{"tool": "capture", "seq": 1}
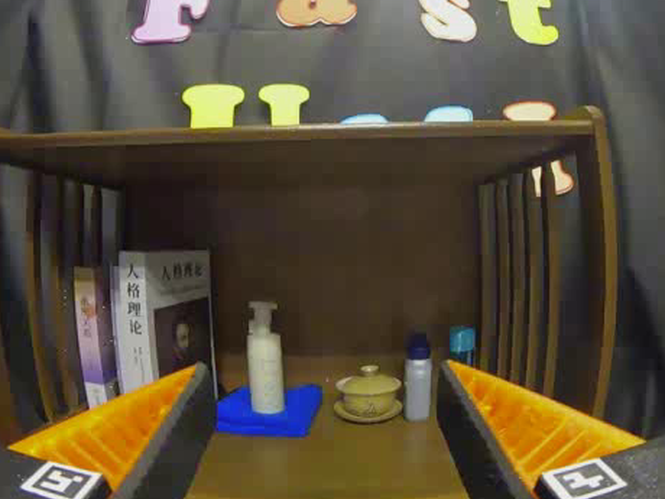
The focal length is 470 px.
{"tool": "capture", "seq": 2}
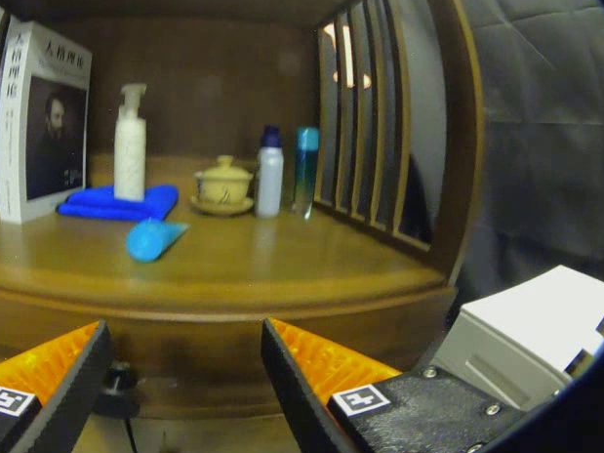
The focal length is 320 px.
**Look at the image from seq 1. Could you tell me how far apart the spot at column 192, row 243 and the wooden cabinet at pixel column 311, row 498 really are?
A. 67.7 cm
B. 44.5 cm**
B. 44.5 cm

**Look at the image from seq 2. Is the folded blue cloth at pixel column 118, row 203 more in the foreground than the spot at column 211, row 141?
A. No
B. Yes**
B. Yes

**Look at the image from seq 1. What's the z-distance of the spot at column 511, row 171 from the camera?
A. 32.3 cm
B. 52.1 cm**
B. 52.1 cm

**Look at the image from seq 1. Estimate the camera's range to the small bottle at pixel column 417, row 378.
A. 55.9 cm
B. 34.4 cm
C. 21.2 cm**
A. 55.9 cm

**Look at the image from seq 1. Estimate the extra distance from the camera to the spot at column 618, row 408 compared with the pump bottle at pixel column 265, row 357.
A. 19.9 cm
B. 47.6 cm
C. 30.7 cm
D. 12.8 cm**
B. 47.6 cm

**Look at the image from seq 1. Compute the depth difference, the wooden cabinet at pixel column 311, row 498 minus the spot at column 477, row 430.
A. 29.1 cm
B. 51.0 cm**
A. 29.1 cm

